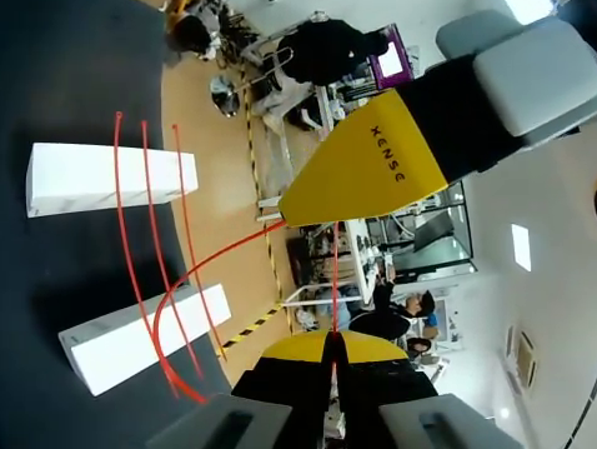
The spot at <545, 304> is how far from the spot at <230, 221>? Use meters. 3.33
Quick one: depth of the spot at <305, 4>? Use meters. 2.09
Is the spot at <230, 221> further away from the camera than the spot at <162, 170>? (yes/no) Yes.
